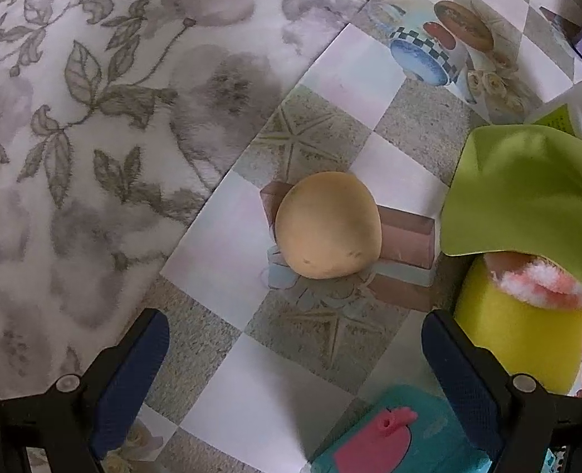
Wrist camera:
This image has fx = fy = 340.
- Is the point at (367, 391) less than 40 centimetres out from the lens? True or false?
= True.
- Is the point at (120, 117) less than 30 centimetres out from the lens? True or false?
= True.
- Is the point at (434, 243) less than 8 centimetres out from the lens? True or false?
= False.
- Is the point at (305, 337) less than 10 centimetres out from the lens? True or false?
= False.
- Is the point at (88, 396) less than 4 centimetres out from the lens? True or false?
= False.
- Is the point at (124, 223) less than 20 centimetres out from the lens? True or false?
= True.
